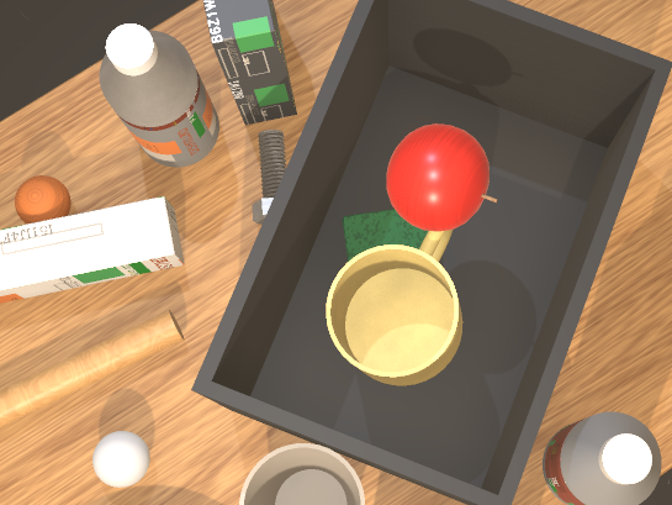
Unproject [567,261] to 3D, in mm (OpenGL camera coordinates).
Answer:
(170, -6, -840)

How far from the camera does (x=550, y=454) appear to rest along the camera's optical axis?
79.4 cm

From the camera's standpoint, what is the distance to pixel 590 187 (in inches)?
34.34

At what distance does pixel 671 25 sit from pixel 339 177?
0.291 metres

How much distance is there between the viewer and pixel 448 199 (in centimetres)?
70.9

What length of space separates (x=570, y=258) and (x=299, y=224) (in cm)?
20.1

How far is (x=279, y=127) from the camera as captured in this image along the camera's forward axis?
0.898 metres

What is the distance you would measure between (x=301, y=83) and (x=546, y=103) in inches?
7.62

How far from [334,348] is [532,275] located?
15.8cm

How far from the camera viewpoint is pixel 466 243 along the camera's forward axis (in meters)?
0.868

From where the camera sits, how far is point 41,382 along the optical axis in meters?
0.841

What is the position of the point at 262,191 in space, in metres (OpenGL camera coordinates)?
(-0.056, 0.046, -0.888)

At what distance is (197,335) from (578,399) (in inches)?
11.31

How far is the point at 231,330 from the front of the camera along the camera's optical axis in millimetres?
695

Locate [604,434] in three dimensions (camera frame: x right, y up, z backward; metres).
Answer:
(0.167, -0.113, -0.707)

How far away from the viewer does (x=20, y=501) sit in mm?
849

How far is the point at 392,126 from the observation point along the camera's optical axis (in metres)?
0.890

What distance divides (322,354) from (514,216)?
179mm
